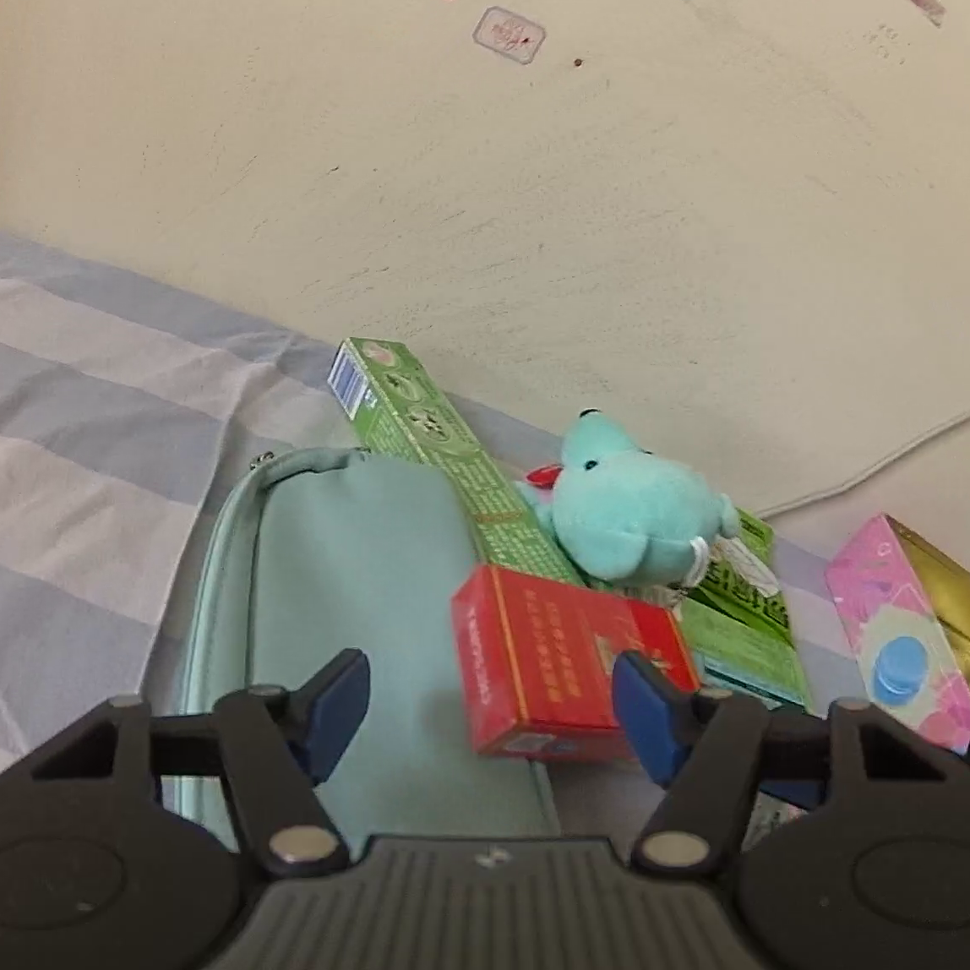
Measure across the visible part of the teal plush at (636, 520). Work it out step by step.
True span ≈ 7.2 cm
Opposite edges: (560, 472), (706, 566)
Span in the image = √((706 − 560)² + (566 − 472)²) = 174 px
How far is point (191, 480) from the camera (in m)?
0.243
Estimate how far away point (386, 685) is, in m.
0.188
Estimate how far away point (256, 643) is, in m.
0.184
